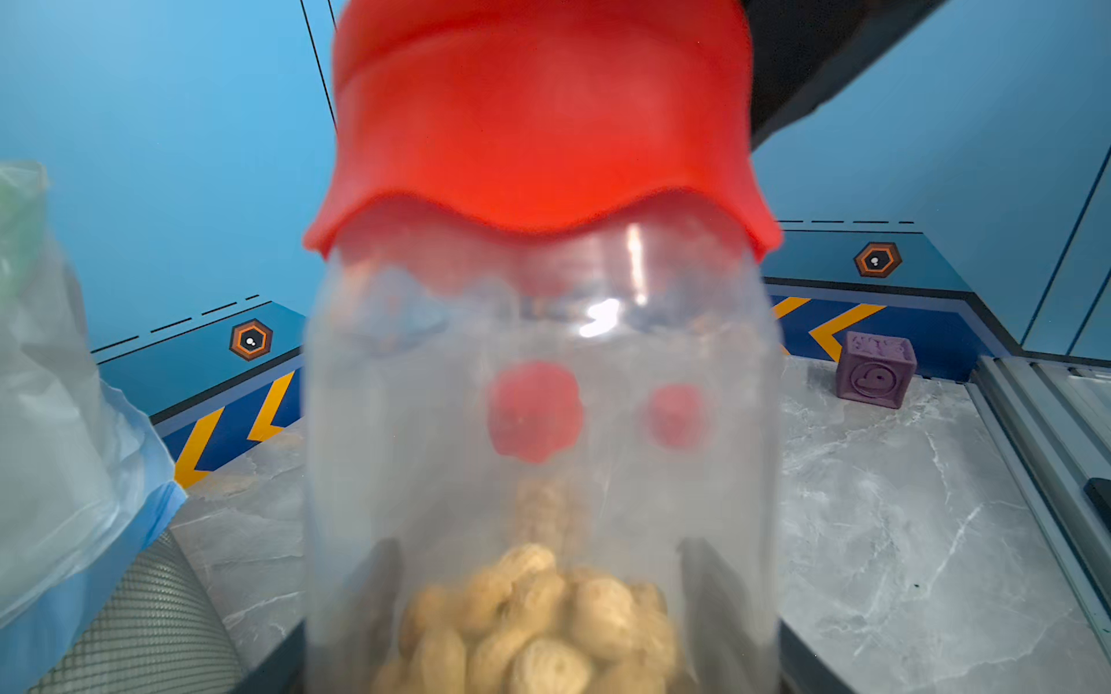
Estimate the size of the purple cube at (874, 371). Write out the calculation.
Actual span ≈ 7.0 cm
Edge pixels: (869, 402), (882, 336)
Apparent span = √((882 − 869)² + (402 − 336)²) = 67 px
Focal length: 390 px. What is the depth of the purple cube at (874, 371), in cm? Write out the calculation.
Distance from the camera = focal length × actual span ÷ apparent span = 390 × 7.0 ÷ 67 = 40.7 cm
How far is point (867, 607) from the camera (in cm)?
25.7
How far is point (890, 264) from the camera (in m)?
0.491
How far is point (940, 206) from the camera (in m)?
0.447
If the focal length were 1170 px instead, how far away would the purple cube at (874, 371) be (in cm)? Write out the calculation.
Distance from the camera = focal length × actual span ÷ apparent span = 1170 × 7.0 ÷ 67 = 122.2 cm
